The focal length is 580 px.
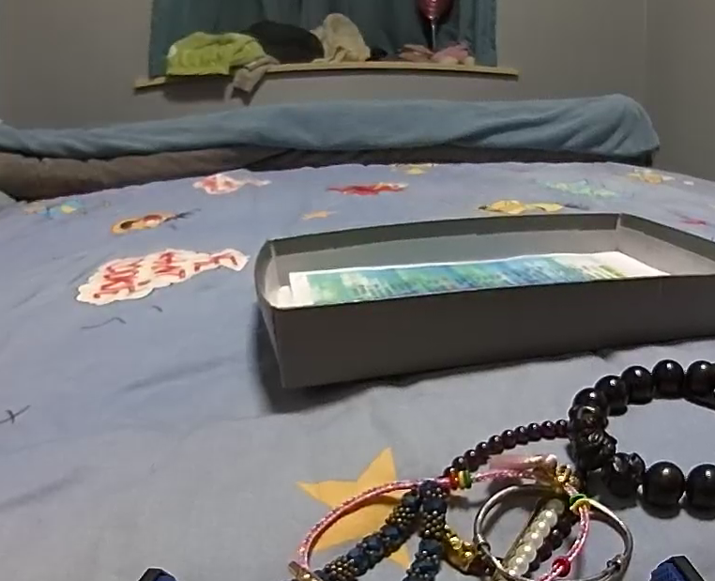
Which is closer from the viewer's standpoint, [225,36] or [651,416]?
[651,416]

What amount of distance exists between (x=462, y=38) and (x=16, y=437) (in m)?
2.732

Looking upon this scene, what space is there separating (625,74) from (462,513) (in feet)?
9.246

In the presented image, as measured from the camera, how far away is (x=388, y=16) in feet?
9.369

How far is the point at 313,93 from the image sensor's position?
2.353 m

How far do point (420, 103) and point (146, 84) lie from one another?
4.596ft

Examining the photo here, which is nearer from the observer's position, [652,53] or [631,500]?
[631,500]

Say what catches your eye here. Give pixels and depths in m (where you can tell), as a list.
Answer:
- silver bangle (559,540)
- rolled blue blanket (324,131): 1.279 m
- black bead bracelet (686,436)
- shallow grey box (510,333): 0.252 m
- pink cord bangle (446,550)

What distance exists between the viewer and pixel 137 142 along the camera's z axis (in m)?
1.212

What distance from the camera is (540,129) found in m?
1.293

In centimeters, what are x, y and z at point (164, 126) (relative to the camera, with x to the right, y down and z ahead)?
(-44.3, -39.1, 125.1)

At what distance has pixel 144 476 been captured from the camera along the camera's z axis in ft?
0.626

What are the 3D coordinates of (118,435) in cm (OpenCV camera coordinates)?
(-10.0, 5.6, 22.1)

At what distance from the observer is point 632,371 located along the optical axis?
0.702ft

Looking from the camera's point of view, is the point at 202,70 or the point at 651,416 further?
the point at 202,70

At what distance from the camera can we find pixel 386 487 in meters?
0.175

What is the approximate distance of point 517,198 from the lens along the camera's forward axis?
77.5cm

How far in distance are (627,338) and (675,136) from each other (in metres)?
2.447
